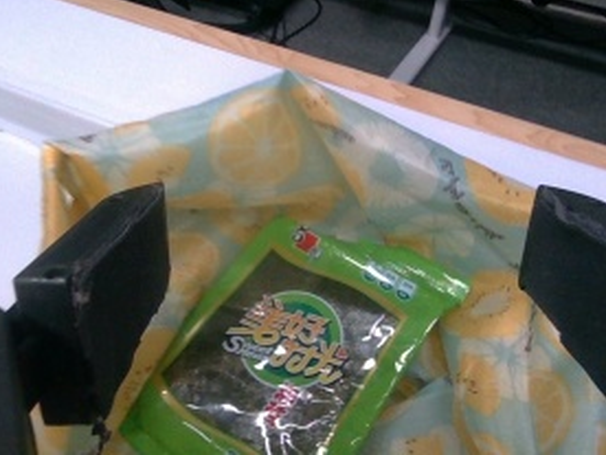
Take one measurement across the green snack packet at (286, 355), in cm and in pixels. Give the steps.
Actual span ≈ 9.9 cm
Endpoints: (205, 299), (375, 417)
Span in pixels = √((375 - 205)² + (417 - 299)²) = 207 px
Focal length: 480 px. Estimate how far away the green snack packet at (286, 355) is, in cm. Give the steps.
Depth = focal length × actual span / span in pixels = 480 × 9.9 / 207 = 23.0 cm
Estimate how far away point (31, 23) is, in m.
0.49
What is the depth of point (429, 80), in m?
1.62
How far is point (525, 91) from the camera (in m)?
1.60
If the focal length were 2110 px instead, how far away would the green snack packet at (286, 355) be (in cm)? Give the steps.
Depth = focal length × actual span / span in pixels = 2110 × 9.9 / 207 = 100.9 cm
